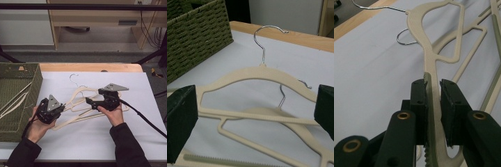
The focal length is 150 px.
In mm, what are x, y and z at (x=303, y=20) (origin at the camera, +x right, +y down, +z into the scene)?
(477, -567, 1381)

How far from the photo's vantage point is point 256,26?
534 millimetres

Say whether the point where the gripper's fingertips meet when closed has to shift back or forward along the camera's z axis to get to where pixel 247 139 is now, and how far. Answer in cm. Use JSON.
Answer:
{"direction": "forward", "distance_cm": 10.3}

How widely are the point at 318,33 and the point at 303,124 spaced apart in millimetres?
1385

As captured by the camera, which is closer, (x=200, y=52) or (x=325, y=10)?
(x=200, y=52)

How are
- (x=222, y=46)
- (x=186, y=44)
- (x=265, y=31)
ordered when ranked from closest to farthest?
1. (x=186, y=44)
2. (x=222, y=46)
3. (x=265, y=31)

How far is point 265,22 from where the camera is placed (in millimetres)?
1605

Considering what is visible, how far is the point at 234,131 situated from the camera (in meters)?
0.23

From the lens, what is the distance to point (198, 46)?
1.174ft

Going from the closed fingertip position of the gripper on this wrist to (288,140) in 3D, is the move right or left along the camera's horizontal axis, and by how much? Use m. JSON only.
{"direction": "right", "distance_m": 0.048}

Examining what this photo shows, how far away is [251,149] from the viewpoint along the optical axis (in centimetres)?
20.6

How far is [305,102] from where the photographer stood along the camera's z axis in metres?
0.25

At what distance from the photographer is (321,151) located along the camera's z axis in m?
0.19

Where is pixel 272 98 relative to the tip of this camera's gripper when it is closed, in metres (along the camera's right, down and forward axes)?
(0.035, 0.020, 0.153)

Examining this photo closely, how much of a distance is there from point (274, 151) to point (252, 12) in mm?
1640

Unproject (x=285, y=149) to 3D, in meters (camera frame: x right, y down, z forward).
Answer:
(0.046, 0.087, 0.199)

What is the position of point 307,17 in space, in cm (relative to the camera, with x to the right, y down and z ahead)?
(50.2, -57.7, 134.7)

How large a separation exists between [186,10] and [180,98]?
531mm

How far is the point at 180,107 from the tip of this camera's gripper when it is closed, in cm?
5.5

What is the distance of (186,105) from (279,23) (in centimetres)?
160.5

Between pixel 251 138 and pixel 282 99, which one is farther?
pixel 282 99

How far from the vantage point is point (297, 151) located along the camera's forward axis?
0.20 metres

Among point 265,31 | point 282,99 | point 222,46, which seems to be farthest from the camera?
point 265,31

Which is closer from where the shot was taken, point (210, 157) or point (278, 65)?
point (210, 157)

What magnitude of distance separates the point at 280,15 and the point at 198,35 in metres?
1.30

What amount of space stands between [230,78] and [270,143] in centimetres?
10.4

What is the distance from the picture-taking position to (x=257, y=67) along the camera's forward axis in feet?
0.64
